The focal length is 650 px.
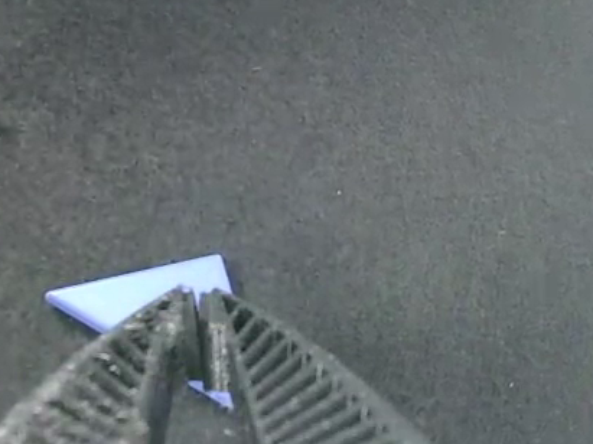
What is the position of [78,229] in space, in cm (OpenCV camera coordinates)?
(-6.2, 0.2, 18.2)

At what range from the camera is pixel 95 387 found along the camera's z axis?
0.330ft

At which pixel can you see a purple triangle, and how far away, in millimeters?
(120, 293), 171 millimeters

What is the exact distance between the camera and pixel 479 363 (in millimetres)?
202

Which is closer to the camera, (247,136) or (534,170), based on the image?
(247,136)

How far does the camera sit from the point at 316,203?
207 mm

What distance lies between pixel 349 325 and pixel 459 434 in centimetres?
4.3

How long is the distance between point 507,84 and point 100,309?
16.8 centimetres

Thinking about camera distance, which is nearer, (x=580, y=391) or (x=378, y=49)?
(x=580, y=391)

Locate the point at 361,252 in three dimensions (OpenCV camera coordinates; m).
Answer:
(0.020, 0.010, 0.205)

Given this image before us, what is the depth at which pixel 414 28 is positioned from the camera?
246 millimetres

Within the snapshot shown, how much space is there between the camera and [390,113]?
229mm

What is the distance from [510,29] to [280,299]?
146mm

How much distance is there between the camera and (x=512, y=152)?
237 millimetres

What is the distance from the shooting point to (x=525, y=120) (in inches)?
9.60

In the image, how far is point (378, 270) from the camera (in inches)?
8.05

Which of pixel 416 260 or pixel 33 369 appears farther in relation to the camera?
pixel 416 260
